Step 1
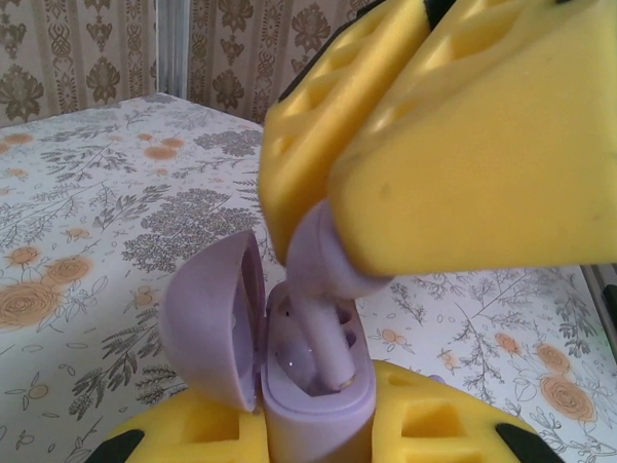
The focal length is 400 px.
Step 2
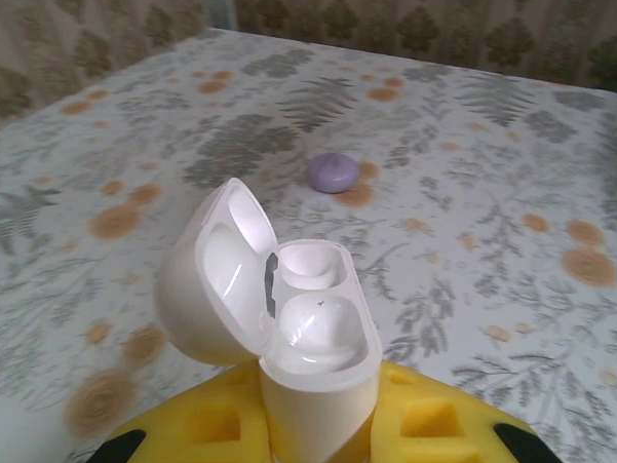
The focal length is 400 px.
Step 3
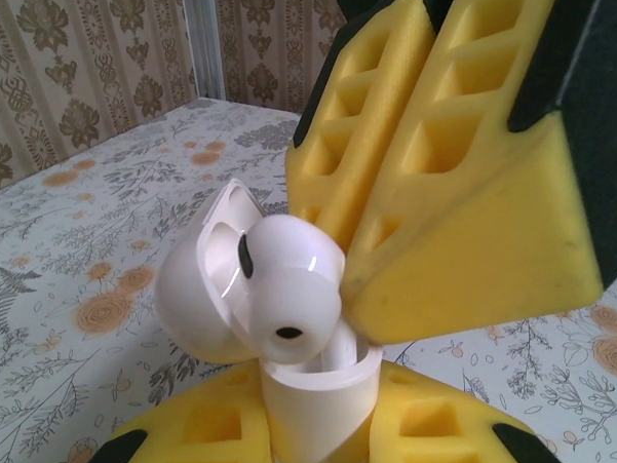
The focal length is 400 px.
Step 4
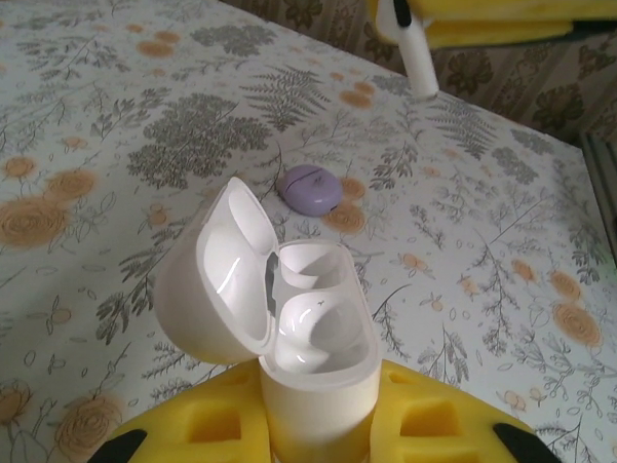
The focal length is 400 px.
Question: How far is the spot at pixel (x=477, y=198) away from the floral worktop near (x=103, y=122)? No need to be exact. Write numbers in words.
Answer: three hundred fifty-five millimetres

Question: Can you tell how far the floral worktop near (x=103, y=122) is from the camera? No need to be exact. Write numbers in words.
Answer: three hundred forty-one millimetres

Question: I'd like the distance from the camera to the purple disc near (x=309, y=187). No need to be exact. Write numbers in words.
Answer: three hundred fifteen millimetres

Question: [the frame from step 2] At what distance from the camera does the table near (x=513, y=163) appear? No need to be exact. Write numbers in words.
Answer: four hundred nine millimetres

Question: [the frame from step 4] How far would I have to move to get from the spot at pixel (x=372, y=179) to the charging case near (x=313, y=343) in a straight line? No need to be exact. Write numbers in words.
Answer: three hundred nineteen millimetres

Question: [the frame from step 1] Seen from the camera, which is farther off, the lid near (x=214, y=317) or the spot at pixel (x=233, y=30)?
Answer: the spot at pixel (x=233, y=30)

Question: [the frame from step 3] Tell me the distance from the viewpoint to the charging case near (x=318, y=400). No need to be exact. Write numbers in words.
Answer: sixty millimetres

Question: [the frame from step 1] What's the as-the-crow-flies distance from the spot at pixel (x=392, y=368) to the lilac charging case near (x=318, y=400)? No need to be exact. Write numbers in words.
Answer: twenty-three millimetres

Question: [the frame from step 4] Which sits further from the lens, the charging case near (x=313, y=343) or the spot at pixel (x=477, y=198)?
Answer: the spot at pixel (x=477, y=198)

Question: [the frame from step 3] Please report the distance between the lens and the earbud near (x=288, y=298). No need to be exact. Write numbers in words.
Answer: fifty-four millimetres

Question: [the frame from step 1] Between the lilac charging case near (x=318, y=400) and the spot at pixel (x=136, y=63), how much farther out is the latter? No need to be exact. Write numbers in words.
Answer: six hundred thirty-four millimetres

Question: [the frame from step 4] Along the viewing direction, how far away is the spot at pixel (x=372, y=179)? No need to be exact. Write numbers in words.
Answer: three hundred seventy-eight millimetres

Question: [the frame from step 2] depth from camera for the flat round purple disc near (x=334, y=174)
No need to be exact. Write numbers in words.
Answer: three hundred seventy-four millimetres

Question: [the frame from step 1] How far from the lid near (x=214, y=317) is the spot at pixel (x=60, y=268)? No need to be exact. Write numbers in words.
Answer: three hundred six millimetres

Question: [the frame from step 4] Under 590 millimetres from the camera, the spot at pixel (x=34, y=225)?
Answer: yes

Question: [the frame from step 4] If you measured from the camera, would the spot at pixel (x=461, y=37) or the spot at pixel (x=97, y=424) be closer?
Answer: the spot at pixel (x=461, y=37)

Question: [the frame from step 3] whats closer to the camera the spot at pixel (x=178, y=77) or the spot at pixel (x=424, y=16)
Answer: the spot at pixel (x=424, y=16)

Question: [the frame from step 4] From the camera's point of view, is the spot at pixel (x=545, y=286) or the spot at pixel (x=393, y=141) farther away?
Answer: the spot at pixel (x=393, y=141)

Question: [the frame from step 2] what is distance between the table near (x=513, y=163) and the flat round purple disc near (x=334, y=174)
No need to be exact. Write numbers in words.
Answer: one hundred ninety-two millimetres

